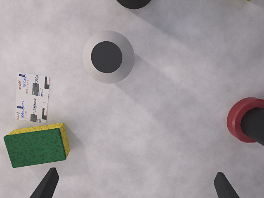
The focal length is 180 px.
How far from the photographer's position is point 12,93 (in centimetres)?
31.0

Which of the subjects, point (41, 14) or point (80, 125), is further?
point (80, 125)

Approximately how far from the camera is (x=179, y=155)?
36.3 centimetres

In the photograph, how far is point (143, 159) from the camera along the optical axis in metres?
0.358

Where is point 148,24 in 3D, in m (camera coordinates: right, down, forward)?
(0.029, -0.128, 0.303)

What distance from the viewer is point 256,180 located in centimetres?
39.3

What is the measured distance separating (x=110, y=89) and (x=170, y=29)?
5.82 inches

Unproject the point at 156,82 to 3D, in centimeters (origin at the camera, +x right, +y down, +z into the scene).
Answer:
(4.5, -3.1, 32.6)

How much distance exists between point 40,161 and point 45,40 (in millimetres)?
207

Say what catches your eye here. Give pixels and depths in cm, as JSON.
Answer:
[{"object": "bottle", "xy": [108, 57], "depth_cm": 17.0}, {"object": "sponge", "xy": [37, 145], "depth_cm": 29.9}, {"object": "card", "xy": [31, 97], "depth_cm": 31.3}]

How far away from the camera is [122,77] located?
21.5 centimetres

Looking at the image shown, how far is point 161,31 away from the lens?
1.008ft

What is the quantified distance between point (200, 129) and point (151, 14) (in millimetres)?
236

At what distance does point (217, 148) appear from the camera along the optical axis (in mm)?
367

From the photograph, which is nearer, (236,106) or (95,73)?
(95,73)

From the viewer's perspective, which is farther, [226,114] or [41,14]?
[226,114]

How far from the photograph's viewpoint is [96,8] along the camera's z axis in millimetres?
291

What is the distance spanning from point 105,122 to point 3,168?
0.215 m
